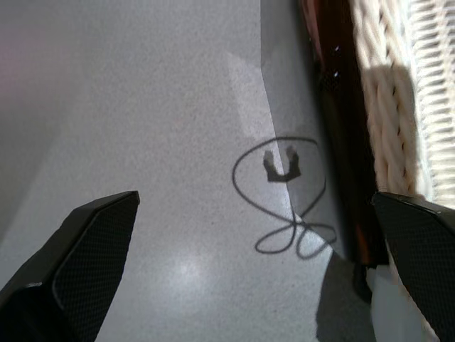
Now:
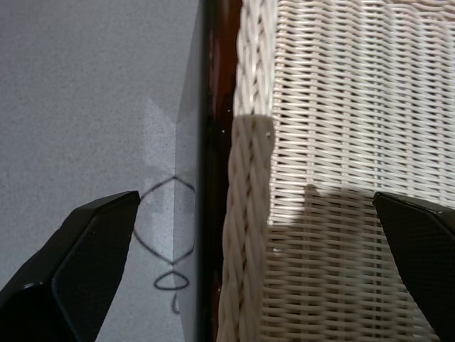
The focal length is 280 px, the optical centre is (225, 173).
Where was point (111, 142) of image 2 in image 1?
[207, 104]
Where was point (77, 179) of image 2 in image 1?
[187, 146]
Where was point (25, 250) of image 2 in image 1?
[164, 214]
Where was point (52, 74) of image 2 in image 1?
[143, 62]
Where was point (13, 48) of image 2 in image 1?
[111, 52]
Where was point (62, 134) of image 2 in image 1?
[165, 111]
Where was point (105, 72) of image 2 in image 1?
[184, 43]
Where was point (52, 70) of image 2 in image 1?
[142, 58]
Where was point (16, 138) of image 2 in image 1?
[133, 125]
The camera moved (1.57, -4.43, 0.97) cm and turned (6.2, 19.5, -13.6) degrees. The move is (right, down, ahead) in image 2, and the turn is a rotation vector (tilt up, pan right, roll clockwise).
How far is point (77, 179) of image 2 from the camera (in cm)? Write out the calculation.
Same point in image 1: (187, 146)
Lens distortion: small
With the camera's turn undone = (187, 146) rotated by (-6.2, -19.5, 13.6) degrees = (87, 154)
Parallax in y = 154 - 179 = -25 px
Pixels from centre = 154 - 173 = -19 px
Depth = (focal length * move down - pixels from centre * move ahead) / parallax = (280 * (-4.43) - (-19) * 0.97) / (-25) = (-1240.4 - (-18.43)) / (-25) = -1221.97 / (-25) = 48.9 cm
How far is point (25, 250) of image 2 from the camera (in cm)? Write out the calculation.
Same point in image 1: (164, 214)
Lens distortion: small
With the camera's turn undone = (164, 214) rotated by (-6.2, -19.5, 13.6) degrees = (36, 223)
Parallax in y = 223 - 250 = -27 px
Pixels from centre = 223 - 173 = 50 px
Depth = (focal length * move down - pixels from centre * move ahead) / parallax = (280 * (-4.43) - 50 * 0.97) / (-27) = (-1240.4 - 48.5) / (-27) = -1288.9 / (-27) = 47.7 cm
